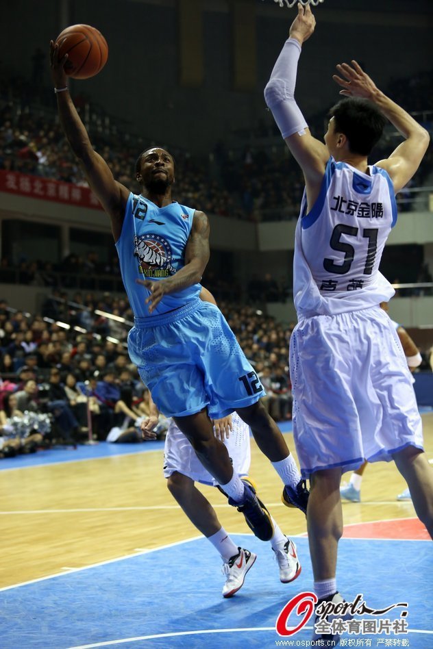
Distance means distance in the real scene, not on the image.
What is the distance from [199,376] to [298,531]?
2.72 m

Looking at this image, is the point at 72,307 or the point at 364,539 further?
the point at 72,307

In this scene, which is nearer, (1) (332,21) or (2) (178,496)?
(2) (178,496)

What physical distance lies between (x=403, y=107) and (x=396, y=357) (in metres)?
30.1

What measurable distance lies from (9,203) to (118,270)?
4298 mm

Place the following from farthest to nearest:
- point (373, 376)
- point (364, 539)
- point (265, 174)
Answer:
point (265, 174) → point (364, 539) → point (373, 376)

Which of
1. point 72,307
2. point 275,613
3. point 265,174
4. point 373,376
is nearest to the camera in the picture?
point 373,376

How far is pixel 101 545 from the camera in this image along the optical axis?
6.50 metres

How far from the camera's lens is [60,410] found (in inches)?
570

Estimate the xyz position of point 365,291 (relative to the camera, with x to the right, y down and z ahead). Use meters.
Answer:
(0.66, -0.15, 3.70)

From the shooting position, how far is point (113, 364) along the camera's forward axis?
677 inches

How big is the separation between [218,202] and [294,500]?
2562cm

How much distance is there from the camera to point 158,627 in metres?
4.19

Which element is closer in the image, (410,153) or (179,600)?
(410,153)

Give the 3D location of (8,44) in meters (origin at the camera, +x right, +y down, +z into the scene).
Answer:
(-6.73, -9.06, 27.19)

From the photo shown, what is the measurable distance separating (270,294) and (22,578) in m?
24.4

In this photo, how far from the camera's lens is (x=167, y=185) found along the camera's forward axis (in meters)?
4.70

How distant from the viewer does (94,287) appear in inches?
952

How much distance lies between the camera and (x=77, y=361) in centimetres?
1658

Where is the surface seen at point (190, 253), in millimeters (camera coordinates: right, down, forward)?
(-143, -386, 4566)

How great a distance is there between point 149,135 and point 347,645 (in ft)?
94.3

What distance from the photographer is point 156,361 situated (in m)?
4.50

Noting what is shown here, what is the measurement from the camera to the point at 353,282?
369cm
